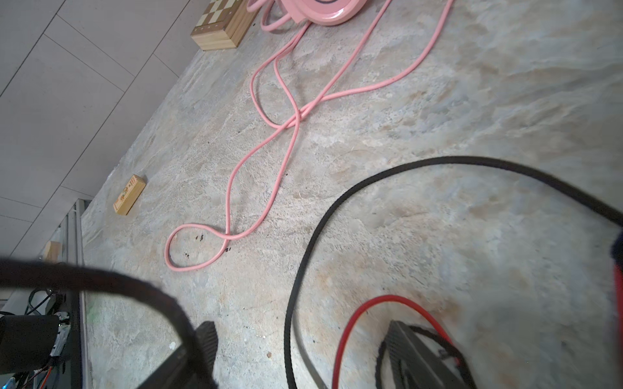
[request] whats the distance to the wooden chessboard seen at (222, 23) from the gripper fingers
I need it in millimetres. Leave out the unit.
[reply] 434
